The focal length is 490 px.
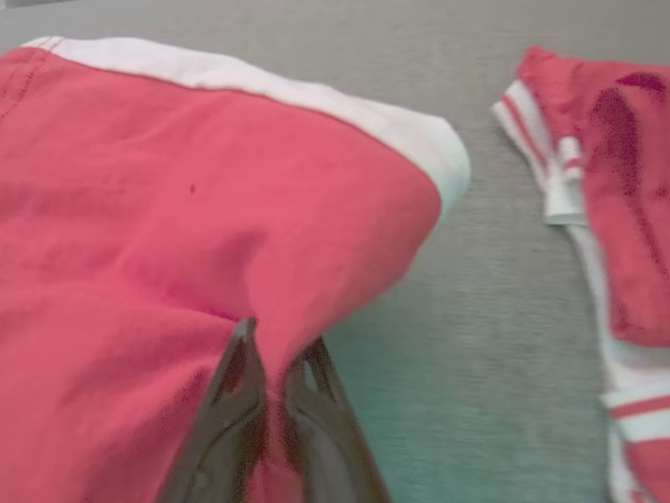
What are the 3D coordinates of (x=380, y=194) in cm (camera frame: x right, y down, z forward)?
(0.9, -1.2, 10.6)

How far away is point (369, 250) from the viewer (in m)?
0.099

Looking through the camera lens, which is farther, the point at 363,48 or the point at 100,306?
the point at 363,48

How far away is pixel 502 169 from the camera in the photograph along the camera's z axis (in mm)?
198

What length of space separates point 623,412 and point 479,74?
0.157m

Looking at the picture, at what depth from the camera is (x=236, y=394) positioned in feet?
0.246

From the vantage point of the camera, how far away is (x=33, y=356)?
0.092 meters

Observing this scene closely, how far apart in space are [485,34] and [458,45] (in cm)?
1.8

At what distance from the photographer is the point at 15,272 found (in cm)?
10.8

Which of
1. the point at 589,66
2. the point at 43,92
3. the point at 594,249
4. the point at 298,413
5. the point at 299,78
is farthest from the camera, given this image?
the point at 299,78

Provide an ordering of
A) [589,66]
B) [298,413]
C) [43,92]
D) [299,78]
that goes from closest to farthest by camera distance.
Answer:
1. [298,413]
2. [43,92]
3. [589,66]
4. [299,78]

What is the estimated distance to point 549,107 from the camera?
188mm

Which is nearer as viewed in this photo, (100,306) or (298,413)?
(298,413)

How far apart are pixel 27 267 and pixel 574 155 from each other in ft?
0.562

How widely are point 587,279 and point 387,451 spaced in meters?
0.089

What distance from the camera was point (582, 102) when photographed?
0.604 feet

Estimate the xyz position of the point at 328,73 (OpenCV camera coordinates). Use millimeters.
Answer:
(-4, -83, 236)

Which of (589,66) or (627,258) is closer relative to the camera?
(627,258)

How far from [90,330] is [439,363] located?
0.102 meters

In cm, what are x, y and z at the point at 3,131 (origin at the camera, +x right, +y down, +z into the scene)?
(-9.7, -3.6, 13.3)

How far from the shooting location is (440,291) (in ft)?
0.545

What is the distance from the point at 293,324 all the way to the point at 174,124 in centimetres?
7.5

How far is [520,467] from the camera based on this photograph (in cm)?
13.6
